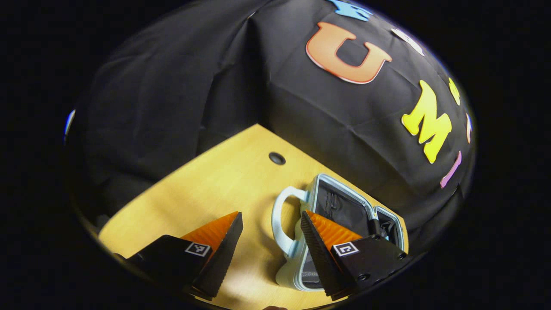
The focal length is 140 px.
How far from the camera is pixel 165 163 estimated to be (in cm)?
43.2

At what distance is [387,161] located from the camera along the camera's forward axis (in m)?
0.385

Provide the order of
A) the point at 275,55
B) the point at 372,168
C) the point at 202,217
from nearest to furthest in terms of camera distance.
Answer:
the point at 202,217 < the point at 275,55 < the point at 372,168

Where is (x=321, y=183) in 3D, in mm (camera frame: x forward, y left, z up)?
(281, -102, -67)

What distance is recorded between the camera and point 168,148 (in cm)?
41.0

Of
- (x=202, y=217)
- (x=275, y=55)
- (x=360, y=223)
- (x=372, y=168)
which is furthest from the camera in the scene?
(x=372, y=168)

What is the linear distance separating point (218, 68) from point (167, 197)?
1.474 ft

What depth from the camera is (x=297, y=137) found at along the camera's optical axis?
1.506ft

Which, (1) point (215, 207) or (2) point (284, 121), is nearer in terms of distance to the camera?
(1) point (215, 207)

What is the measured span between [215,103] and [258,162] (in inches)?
12.67

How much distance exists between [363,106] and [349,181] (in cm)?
32.4

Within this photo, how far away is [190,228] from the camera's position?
0.153 m

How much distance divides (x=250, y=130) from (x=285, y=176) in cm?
21.7

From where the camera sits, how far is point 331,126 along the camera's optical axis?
40.4 cm

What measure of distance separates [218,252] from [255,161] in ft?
0.932

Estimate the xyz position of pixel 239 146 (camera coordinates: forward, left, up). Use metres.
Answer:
(0.359, 0.097, 0.031)

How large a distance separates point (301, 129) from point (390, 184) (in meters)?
0.477

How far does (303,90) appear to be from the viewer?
375mm

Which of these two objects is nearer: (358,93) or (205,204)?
(205,204)

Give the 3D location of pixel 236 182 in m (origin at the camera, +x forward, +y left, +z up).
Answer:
(0.266, 0.079, -0.060)

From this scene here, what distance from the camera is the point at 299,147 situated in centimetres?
47.6

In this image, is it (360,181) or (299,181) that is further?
(360,181)

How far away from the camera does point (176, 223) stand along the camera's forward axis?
145mm
